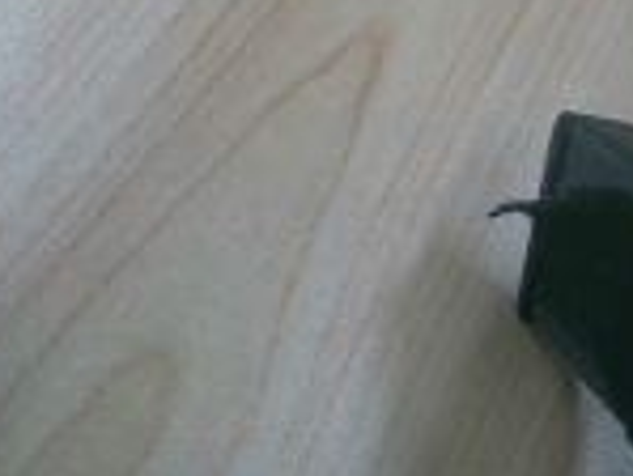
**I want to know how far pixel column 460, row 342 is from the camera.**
10.7 centimetres

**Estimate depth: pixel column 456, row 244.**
11.1 centimetres

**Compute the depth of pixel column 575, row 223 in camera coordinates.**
9.0 centimetres

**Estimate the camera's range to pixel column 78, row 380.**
9.5 centimetres

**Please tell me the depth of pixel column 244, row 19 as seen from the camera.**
11.6 centimetres

